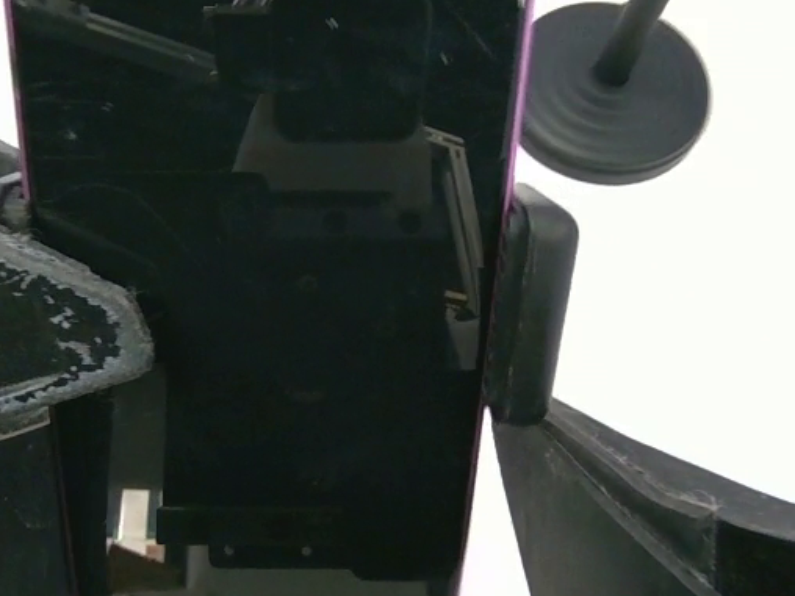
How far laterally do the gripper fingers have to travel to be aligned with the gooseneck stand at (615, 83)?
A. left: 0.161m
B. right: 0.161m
B
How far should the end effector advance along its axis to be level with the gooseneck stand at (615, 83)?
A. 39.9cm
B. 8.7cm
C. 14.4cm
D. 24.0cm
D
